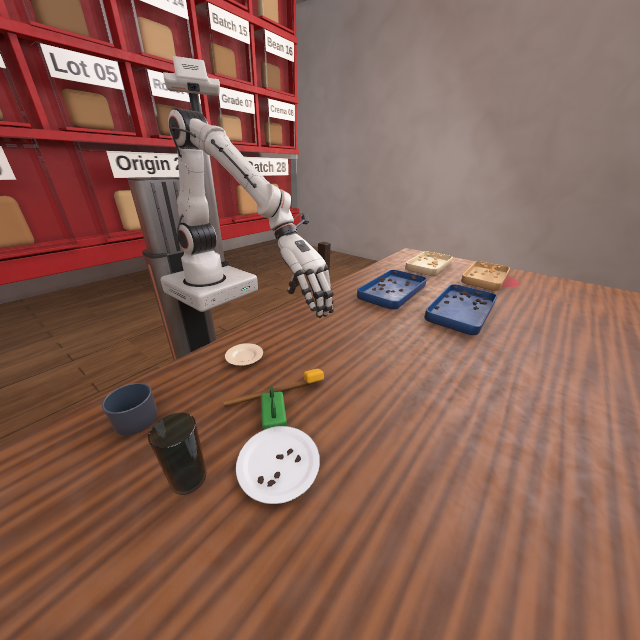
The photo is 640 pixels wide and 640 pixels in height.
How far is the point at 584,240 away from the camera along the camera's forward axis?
2.966 m

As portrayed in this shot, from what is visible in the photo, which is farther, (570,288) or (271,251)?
(271,251)

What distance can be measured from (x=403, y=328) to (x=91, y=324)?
284.7 cm

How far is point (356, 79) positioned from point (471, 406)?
4.537m

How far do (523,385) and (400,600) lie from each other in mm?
698

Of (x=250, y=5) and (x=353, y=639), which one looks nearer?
(x=353, y=639)

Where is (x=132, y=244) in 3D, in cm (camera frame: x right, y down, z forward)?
(-145.6, -58.6, 217.3)

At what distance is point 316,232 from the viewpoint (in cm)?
507.2

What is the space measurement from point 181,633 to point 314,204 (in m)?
5.109

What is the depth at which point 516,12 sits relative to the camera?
8.745 feet

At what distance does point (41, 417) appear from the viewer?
165.6cm

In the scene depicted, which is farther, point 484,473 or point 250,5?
point 250,5

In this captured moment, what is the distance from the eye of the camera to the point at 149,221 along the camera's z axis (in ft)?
3.661

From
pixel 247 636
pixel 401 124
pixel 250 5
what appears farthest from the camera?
pixel 401 124

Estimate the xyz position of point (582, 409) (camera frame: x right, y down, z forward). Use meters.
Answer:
(0.729, 0.248, 0.777)

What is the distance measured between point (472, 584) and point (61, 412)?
219.9cm

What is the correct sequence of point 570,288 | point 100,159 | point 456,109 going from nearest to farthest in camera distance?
point 570,288 < point 100,159 < point 456,109

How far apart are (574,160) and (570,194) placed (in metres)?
0.315

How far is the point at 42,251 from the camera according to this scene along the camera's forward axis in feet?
5.764

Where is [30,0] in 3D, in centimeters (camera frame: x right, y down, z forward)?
(-157.9, -174.3, 152.6)

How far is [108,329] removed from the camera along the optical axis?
2519 mm

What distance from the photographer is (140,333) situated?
2476mm

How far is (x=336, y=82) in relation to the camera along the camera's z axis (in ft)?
12.786
